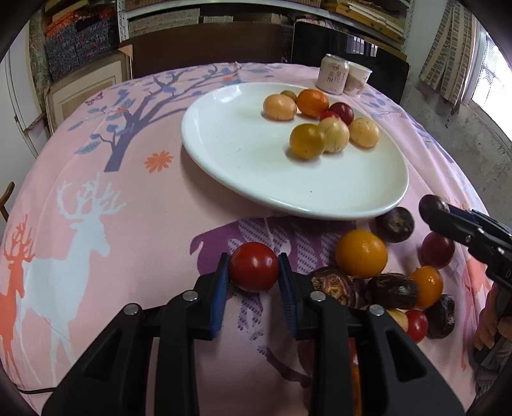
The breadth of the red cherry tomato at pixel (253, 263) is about 1 inch.
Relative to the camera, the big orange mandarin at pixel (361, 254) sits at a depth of 4 inches.
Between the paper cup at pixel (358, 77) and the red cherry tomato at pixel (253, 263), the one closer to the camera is the red cherry tomato.
